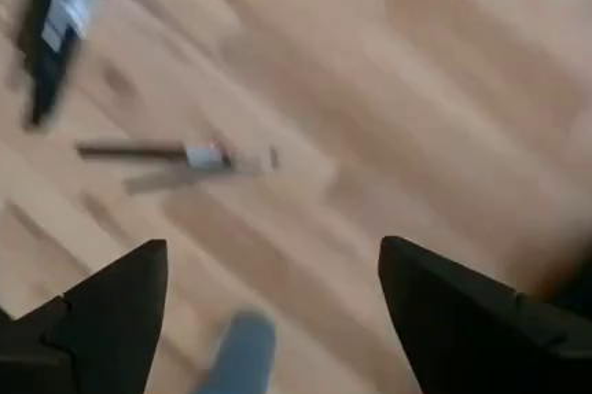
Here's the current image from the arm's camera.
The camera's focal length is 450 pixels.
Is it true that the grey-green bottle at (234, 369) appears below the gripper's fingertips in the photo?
Yes.
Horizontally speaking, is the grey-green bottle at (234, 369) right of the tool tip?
no
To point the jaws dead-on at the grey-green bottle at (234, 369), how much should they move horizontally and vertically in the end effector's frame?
Move 1.5 centimetres to the left and 16.5 centimetres down.
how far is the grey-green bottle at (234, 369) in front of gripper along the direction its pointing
I'd say 13.4 centimetres.
